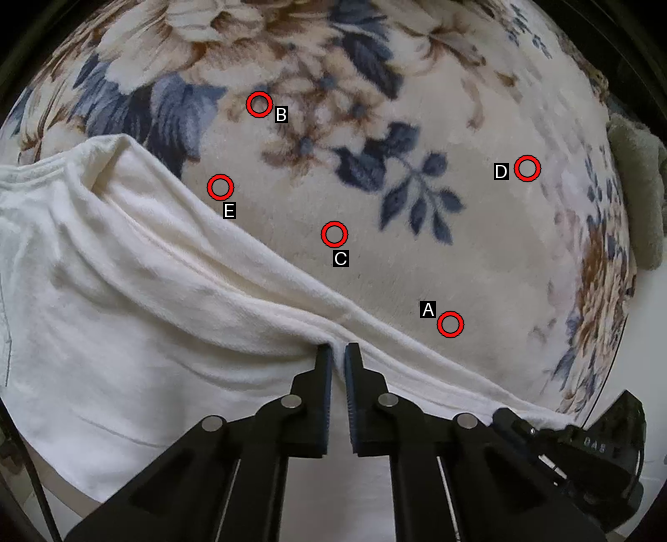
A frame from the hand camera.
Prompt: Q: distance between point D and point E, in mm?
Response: 184 millimeters

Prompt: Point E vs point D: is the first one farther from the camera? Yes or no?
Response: no

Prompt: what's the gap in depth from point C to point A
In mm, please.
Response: 22 millimeters

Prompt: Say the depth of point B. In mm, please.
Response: 92 millimeters

